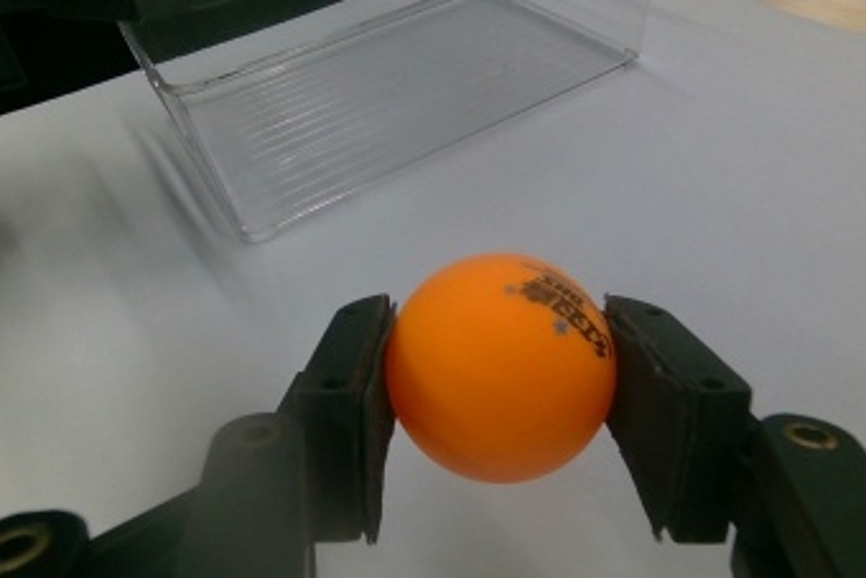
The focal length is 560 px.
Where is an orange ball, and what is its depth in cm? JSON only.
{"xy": [497, 355], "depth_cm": 7.5}
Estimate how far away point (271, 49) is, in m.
0.384
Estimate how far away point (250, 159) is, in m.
0.300
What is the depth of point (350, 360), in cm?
8.0
